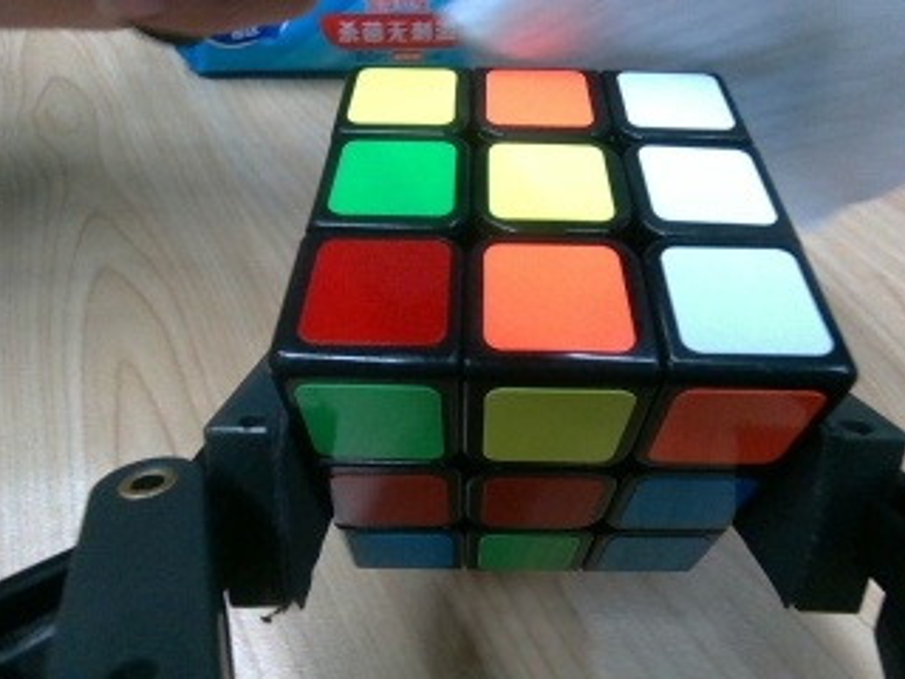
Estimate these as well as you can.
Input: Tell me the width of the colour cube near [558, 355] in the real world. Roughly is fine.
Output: approximately 6 centimeters
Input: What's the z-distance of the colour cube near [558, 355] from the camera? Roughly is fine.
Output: approximately 6 centimeters
